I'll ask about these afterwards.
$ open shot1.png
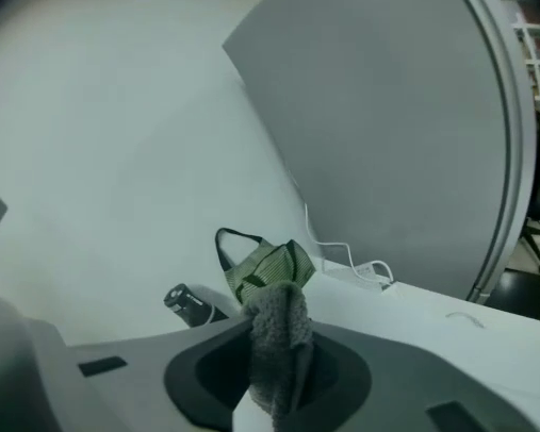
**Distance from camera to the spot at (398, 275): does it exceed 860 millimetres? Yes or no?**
no

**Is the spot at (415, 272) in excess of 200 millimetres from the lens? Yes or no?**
yes

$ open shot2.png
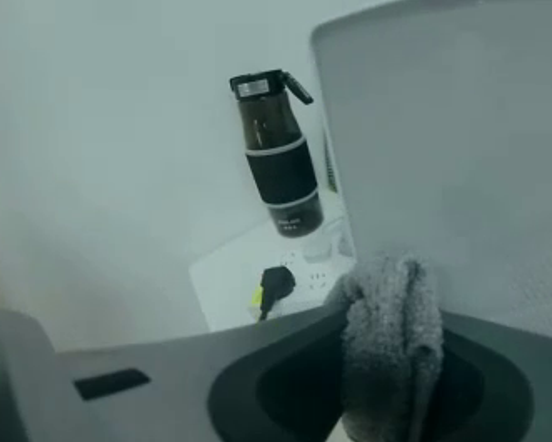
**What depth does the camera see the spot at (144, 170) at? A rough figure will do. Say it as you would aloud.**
three hundred sixty-eight millimetres

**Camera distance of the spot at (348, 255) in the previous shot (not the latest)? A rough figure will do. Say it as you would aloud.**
four hundred seventy-two millimetres

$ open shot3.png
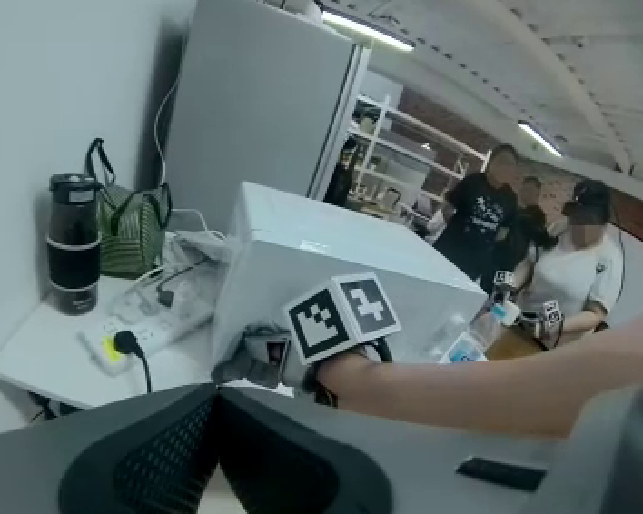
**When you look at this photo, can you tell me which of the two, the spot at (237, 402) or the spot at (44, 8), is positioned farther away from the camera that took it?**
the spot at (44, 8)

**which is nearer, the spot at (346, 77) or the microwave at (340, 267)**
the microwave at (340, 267)

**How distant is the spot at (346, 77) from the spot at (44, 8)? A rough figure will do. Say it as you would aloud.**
seven hundred ninety-eight millimetres

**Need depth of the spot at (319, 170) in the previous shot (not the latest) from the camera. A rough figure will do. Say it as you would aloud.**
four hundred fifty-two millimetres

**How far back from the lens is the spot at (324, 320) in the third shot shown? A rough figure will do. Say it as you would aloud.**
two hundred fifty-two millimetres

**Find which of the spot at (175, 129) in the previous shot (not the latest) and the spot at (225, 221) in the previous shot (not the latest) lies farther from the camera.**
the spot at (225, 221) in the previous shot (not the latest)

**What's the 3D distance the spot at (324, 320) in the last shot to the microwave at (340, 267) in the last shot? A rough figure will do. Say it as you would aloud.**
one hundred fifty-eight millimetres

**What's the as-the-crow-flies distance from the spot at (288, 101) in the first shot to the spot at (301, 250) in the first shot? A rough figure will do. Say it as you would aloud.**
three hundred ninety-nine millimetres

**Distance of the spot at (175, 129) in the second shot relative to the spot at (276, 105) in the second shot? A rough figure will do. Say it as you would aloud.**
one hundred fifty-five millimetres

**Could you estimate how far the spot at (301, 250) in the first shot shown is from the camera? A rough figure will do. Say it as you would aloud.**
four hundred sixteen millimetres

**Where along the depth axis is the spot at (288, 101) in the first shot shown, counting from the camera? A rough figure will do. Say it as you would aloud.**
three hundred eighty-seven millimetres

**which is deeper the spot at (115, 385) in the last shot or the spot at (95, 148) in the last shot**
the spot at (95, 148) in the last shot

